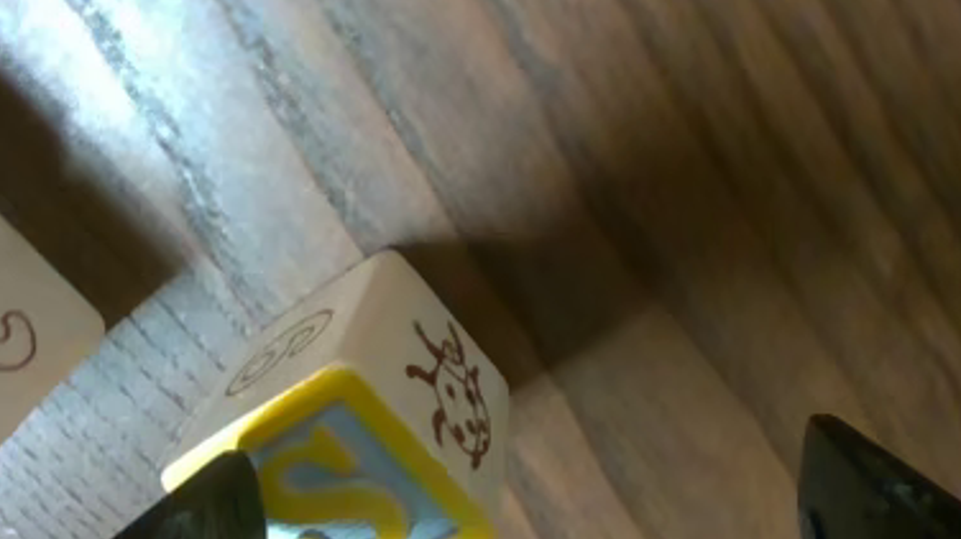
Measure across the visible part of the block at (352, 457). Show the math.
True span ≈ 3.6 cm
Endpoints: (268, 528), (480, 350)
Span in pixels = √((480 - 268)² + (528 - 350)²) = 277 px
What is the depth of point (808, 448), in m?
0.09
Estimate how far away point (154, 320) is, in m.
0.12
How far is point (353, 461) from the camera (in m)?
0.10
